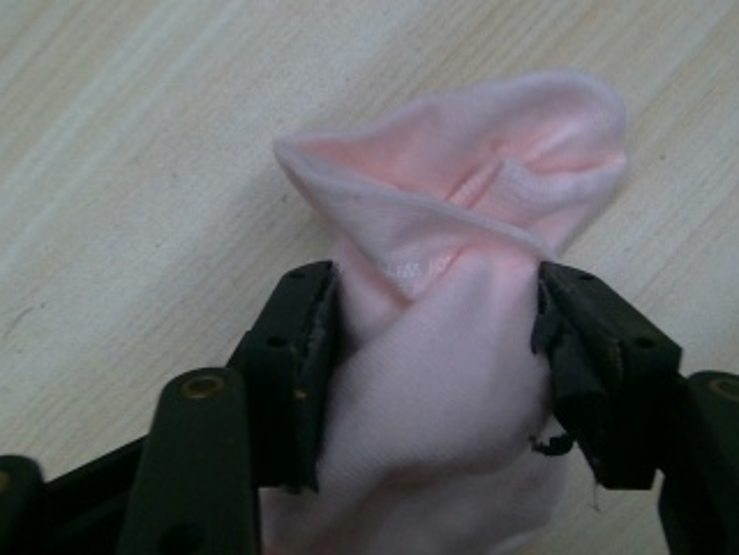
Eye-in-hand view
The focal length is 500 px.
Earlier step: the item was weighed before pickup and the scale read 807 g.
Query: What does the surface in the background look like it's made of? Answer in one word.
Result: Wood
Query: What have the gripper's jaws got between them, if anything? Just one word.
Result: Fabric
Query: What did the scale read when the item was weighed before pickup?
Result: The scale read 807 g.
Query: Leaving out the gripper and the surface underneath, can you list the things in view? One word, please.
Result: Cloth
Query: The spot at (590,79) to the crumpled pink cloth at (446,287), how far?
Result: roughly 51 millimeters
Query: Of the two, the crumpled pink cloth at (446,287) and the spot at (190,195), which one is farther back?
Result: the spot at (190,195)
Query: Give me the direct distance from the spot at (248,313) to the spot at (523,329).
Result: roughly 61 millimeters
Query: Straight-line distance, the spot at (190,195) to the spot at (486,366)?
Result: roughly 78 millimeters
